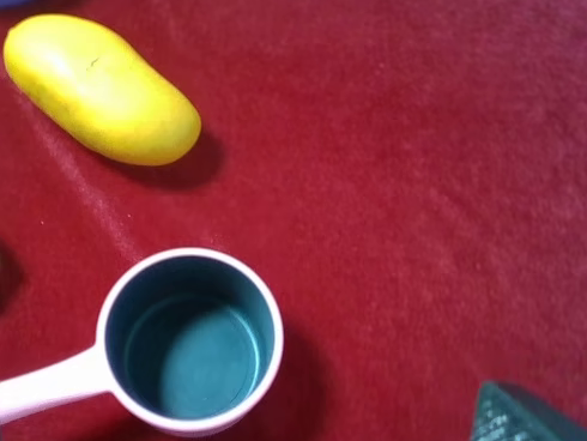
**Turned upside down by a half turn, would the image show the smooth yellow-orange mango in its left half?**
no

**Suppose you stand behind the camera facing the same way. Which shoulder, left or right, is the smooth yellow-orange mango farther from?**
right

